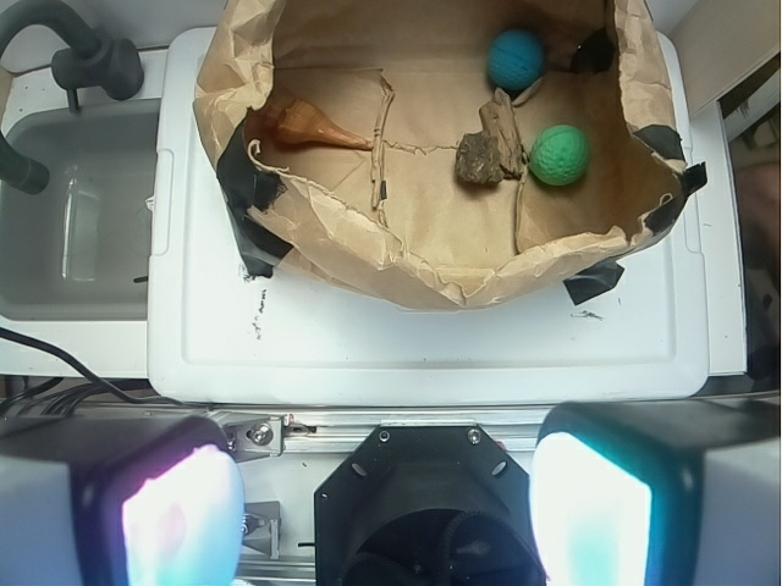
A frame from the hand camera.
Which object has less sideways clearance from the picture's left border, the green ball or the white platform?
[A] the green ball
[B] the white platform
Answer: [B] the white platform
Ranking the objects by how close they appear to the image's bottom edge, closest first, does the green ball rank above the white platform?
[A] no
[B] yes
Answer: [A] no
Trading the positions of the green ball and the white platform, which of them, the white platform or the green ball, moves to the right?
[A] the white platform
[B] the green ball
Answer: [A] the white platform
